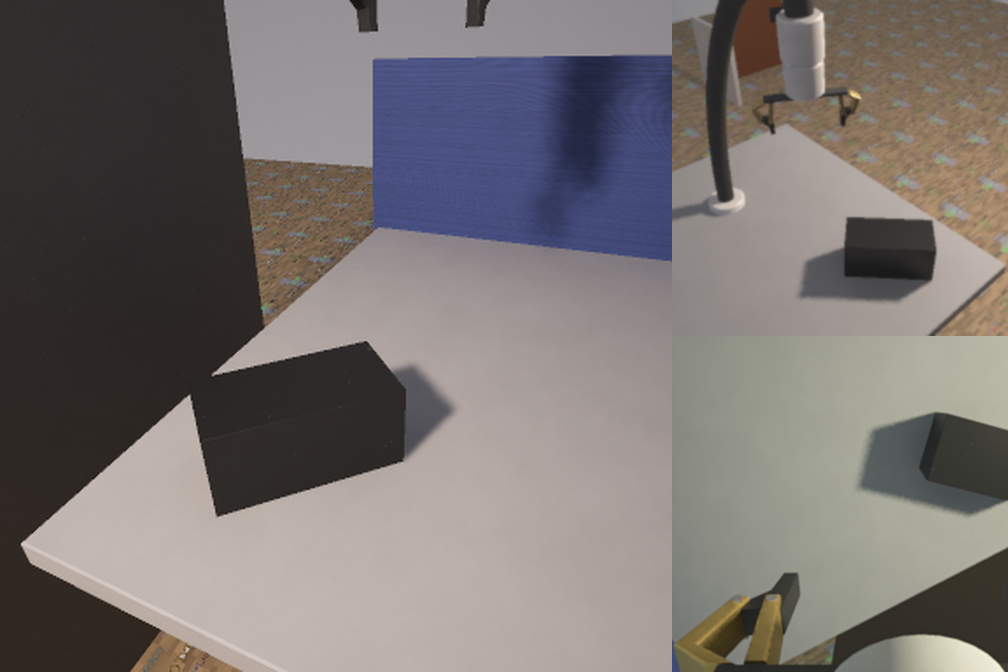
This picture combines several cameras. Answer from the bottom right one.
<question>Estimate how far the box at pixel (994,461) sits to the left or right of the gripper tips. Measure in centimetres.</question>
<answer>14.4 cm to the right</answer>
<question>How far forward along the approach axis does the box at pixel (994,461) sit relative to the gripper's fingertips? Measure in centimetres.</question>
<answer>approx. 28.2 cm</answer>
